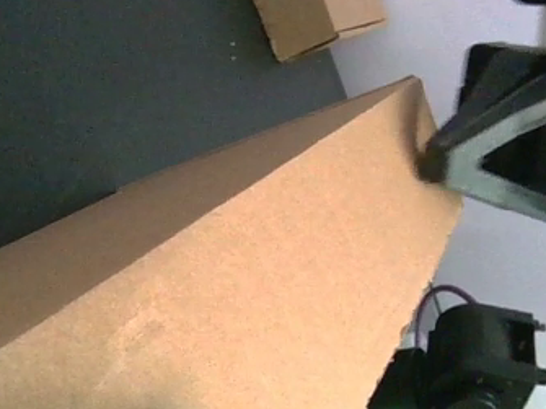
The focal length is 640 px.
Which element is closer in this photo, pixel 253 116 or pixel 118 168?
pixel 118 168

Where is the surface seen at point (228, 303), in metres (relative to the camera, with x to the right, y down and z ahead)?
(-0.009, 0.019, 0.122)

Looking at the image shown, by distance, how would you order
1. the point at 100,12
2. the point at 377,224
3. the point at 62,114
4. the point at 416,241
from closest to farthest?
the point at 377,224
the point at 416,241
the point at 62,114
the point at 100,12

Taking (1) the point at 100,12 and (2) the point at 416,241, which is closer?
(2) the point at 416,241

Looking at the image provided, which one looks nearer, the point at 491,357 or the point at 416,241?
the point at 416,241

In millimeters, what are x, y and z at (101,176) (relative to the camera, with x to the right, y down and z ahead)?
(-97, -15, 357)

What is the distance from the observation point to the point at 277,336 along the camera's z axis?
13.4 cm

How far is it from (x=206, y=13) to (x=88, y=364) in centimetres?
45.3

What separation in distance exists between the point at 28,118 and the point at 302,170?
0.207m

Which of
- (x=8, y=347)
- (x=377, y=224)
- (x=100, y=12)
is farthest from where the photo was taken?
(x=100, y=12)

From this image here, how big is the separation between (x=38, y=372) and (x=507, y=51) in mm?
245

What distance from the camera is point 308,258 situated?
0.506 ft

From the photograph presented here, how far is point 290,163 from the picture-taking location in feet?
0.531

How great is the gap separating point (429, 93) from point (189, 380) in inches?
27.51

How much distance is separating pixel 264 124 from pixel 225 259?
1.396 ft

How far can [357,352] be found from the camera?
0.163 metres

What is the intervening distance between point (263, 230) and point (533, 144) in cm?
17.6

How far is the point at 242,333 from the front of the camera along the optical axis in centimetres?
12.4

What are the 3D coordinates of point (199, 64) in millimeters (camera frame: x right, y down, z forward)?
(-55, -104, 481)

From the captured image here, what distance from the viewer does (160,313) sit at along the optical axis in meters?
0.105

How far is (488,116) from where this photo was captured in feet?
0.788

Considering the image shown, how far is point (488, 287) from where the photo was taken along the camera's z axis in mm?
810

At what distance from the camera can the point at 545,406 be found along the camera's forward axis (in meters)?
0.460
